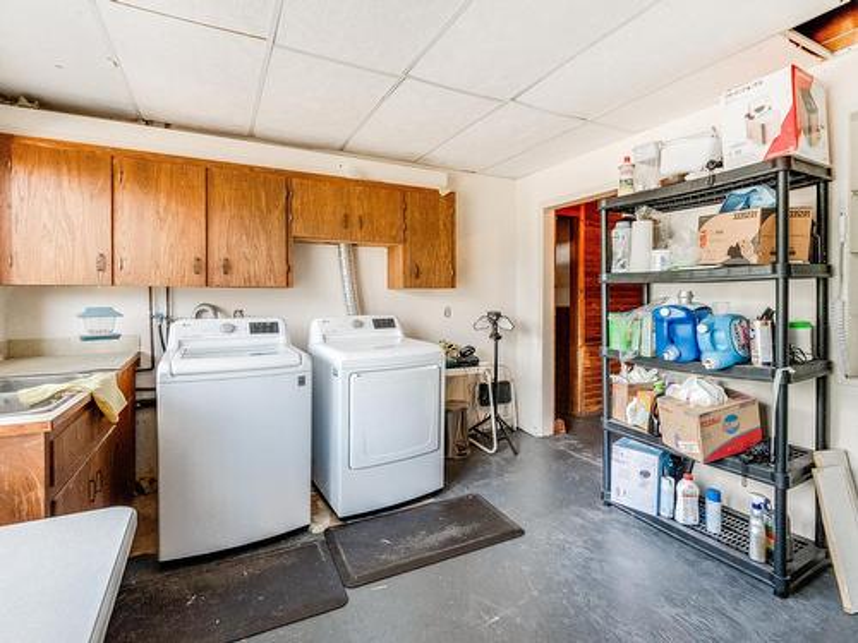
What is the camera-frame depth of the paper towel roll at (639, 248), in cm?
256.1
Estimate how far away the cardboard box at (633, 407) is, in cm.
266.6
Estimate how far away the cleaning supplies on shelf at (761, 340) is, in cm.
197.5
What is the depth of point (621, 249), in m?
2.633
